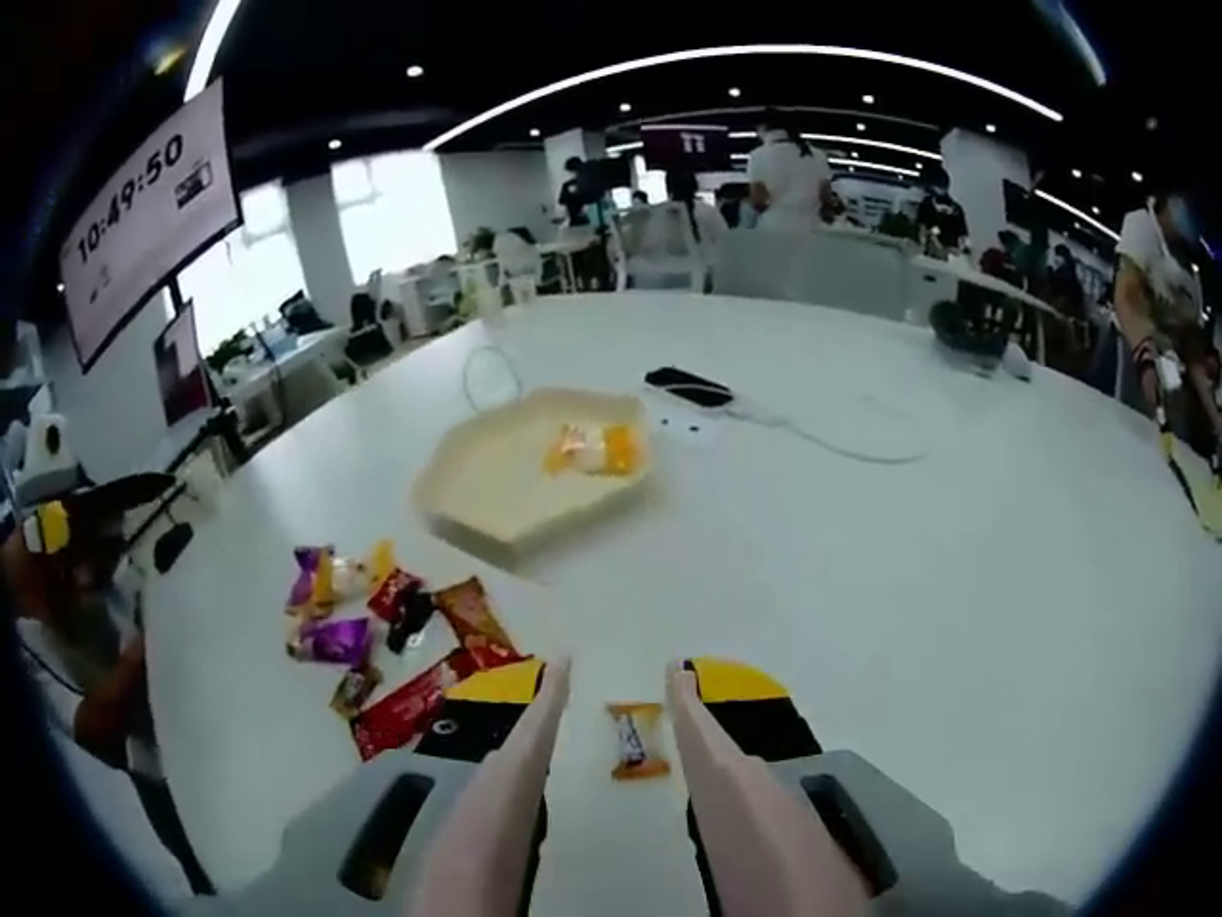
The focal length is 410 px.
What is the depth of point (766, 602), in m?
0.22
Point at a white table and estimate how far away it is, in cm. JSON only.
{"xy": [917, 574], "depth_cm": 21.5}
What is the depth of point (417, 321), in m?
4.05
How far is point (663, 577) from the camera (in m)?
0.25
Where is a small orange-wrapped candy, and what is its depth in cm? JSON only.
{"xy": [636, 740], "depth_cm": 16.5}
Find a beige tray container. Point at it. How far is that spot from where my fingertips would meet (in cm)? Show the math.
Where the fingertips would meet: at (651, 639), depth ~ 12.8 cm
Beige tray container: at (501, 501), depth ~ 32.7 cm
Ahead = object depth - fingertip depth = 32.7 - 12.8 = 19.9 cm
Right of the fingertips ~ -10.9 cm
Down from the fingertips ~ -3.3 cm
Distance = sqrt(ahead**2 + right**2 + down**2) = sqrt(19.9**2 + (-10.9)**2 + (-3.3)**2) = 22.9 cm
